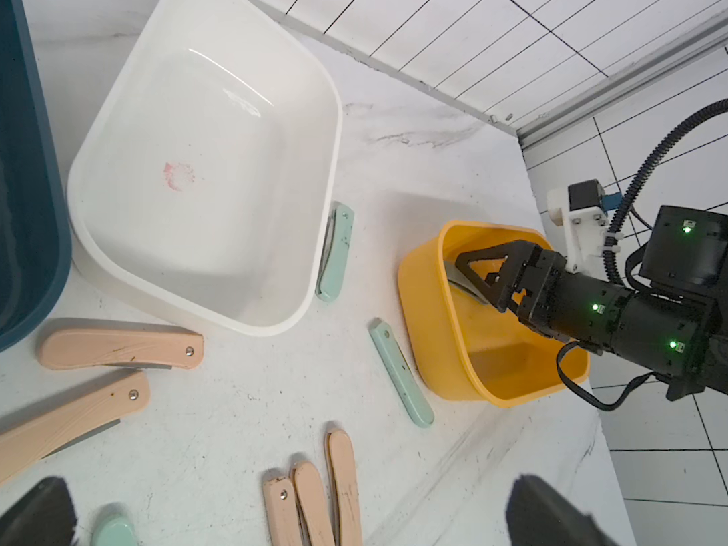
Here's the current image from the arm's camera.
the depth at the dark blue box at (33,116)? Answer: 201 mm
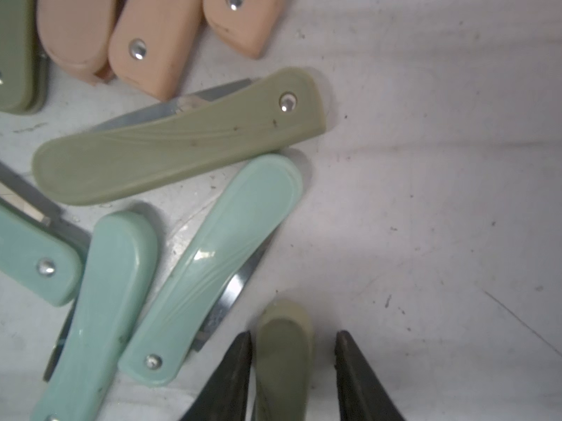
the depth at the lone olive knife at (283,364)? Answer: 84 mm
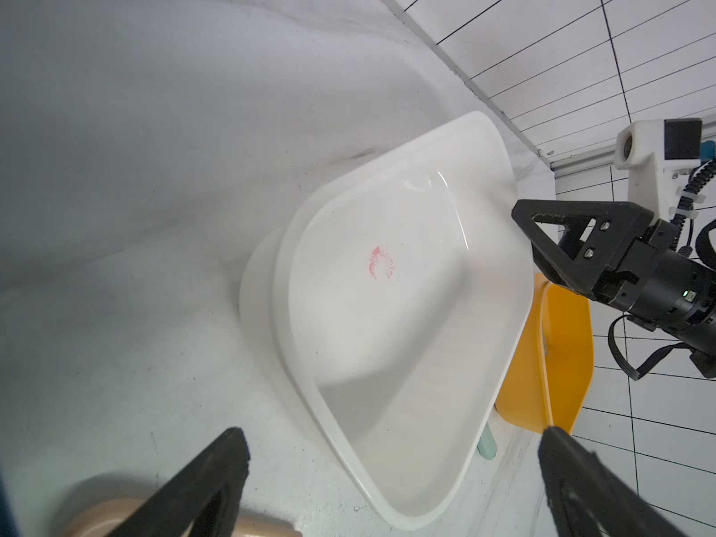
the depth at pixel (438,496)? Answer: 145 mm
